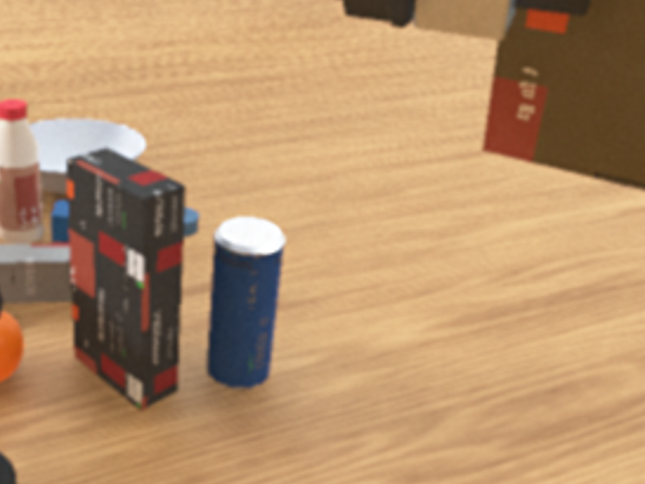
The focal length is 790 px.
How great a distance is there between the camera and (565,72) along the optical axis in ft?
1.079

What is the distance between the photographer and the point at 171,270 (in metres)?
0.559

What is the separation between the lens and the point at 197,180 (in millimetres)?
994

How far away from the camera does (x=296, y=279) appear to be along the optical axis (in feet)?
2.636

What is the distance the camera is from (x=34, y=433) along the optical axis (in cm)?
55.4

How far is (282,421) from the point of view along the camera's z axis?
60.9 centimetres
